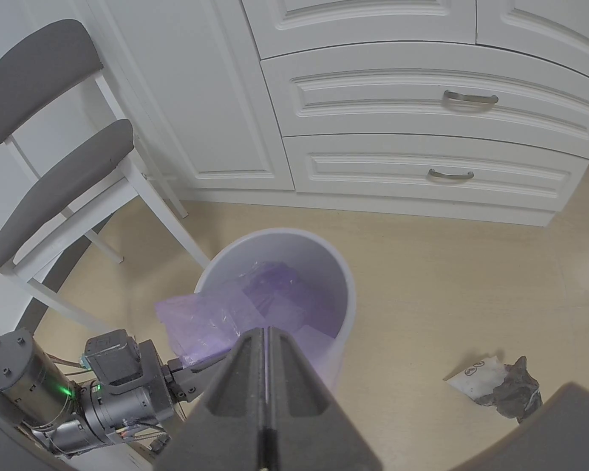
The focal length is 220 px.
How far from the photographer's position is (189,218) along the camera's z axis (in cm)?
78.4

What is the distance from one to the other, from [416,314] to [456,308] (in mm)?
97

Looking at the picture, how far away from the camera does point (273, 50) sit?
1.085ft

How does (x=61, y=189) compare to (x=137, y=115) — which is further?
(x=137, y=115)

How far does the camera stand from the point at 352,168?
1.712 feet

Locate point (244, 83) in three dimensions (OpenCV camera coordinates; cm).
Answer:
(-10.0, -32.5, 39.8)

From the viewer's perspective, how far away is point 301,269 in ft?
1.244

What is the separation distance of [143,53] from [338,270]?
0.644 meters

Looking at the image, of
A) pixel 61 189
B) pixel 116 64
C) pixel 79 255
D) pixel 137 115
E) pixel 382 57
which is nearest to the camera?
pixel 61 189

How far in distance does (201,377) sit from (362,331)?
38.1 centimetres

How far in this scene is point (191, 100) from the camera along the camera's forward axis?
0.453 metres

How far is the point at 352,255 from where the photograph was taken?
0.575 metres

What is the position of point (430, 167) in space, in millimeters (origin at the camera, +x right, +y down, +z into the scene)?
(315, -148, 457)

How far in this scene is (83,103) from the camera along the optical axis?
477 mm

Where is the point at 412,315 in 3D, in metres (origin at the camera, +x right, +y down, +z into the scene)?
(0.262, 0.178, 0.455)

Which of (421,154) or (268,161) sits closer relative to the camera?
(421,154)

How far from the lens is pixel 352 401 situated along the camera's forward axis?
374 millimetres

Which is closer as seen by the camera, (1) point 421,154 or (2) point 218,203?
(1) point 421,154

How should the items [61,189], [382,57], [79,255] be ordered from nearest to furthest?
[61,189] < [382,57] < [79,255]

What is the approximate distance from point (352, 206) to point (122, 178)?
57.7 cm

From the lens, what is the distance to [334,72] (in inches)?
13.64

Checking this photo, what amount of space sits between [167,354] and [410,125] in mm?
774

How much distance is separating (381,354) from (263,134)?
559 millimetres
